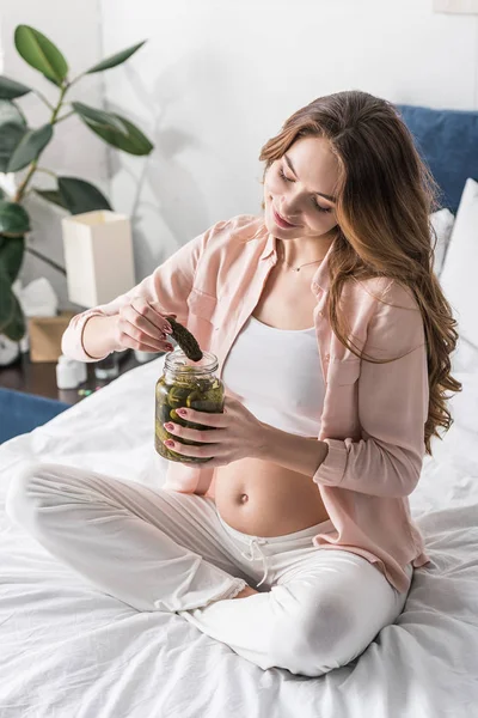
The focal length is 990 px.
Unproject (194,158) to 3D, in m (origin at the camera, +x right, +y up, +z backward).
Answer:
(-0.14, 0.61, -3.03)

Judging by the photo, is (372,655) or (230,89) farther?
(230,89)

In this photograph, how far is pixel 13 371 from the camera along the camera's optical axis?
289 cm

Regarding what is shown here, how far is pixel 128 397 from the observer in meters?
2.40

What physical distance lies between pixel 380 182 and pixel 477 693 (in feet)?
2.42

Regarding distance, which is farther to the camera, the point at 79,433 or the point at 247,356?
the point at 79,433

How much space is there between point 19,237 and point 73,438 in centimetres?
89

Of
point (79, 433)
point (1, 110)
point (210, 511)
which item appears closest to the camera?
point (210, 511)

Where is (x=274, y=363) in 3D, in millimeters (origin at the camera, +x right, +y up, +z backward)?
(57, -7, -1605)

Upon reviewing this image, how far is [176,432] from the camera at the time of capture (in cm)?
139

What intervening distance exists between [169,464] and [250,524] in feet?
1.13

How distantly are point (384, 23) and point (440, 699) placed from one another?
71.3 inches

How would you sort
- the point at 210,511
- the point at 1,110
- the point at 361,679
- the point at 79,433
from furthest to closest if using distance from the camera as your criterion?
the point at 1,110, the point at 79,433, the point at 210,511, the point at 361,679

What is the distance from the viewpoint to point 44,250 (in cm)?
327

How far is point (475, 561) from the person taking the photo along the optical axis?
1.71 metres

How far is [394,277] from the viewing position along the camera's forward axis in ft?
4.93

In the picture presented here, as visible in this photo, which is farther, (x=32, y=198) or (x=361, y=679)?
(x=32, y=198)

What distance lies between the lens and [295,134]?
1495mm

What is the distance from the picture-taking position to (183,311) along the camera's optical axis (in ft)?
5.89

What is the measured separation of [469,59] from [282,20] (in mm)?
543

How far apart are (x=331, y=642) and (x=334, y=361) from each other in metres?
0.42

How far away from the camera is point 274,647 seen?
142 centimetres

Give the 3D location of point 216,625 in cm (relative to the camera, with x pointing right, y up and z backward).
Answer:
(-3, -41, -151)
